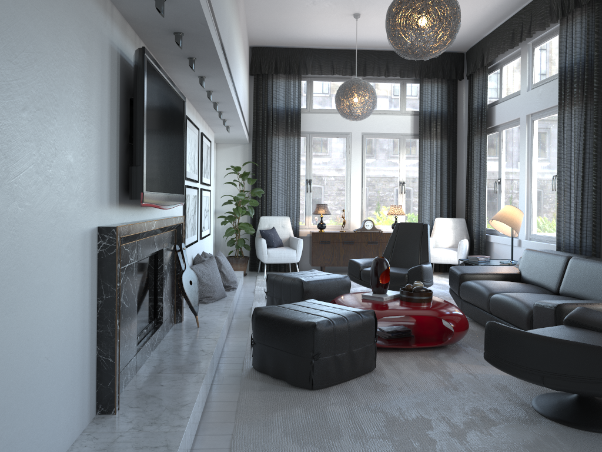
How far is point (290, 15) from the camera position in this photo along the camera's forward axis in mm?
6348

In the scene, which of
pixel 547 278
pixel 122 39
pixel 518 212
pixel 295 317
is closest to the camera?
pixel 122 39

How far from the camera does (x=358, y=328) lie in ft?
9.96

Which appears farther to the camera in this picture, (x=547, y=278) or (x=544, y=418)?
(x=547, y=278)

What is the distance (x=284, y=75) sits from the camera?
7.62 meters

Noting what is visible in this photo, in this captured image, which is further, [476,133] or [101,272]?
[476,133]

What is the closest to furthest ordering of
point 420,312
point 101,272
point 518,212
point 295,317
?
point 101,272 < point 295,317 < point 420,312 < point 518,212

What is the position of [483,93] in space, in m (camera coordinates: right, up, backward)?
(2.51, 1.53, -7.15)

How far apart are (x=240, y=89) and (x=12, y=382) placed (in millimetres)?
4287

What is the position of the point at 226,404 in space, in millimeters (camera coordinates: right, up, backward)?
(-377, -1008, -2643)

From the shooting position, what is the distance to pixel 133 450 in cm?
182

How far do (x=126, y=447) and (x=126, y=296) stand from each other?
0.76m

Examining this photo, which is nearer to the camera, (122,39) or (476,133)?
(122,39)

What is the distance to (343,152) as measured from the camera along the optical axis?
7.86 m

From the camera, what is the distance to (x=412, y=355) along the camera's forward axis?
349 centimetres

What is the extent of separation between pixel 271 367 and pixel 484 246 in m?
4.87

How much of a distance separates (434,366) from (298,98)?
17.0ft

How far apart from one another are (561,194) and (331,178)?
11.1 feet

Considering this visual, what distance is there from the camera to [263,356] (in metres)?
3.08

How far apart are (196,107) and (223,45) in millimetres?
1527

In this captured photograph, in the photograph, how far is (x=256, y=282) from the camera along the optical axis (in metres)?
6.62

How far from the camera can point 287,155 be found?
7.63 m

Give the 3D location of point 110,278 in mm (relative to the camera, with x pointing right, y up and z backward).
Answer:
(-776, -299, -2120)
